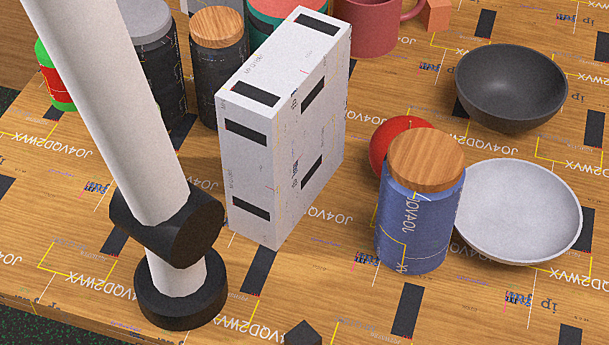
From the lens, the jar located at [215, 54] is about 85cm away.
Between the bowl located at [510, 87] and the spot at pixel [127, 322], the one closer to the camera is the spot at pixel [127, 322].
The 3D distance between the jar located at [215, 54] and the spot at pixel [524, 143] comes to 37cm.
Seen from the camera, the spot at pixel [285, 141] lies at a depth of 73cm.
